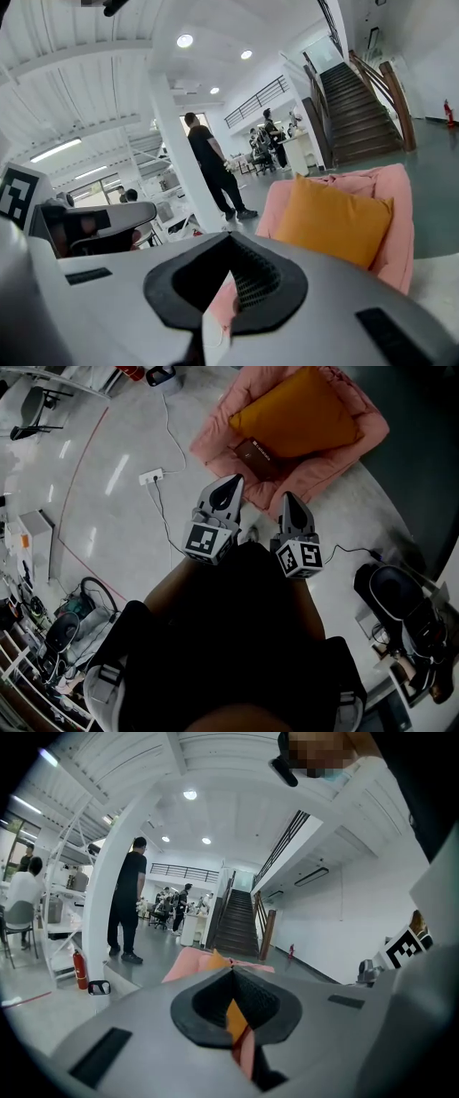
Prompt: Distance of the orange cushion at pixel (335, 219) from the lens in metres? Leave out the unit.
Response: 0.35

Prompt: How much distance separates the camera from the surface at (205, 222) in metres? Leave out the unit.
Response: 1.66

Prompt: So how far away from us is the surface at (205, 112) in this picture in metres? Leave out the unit.
Response: 7.24

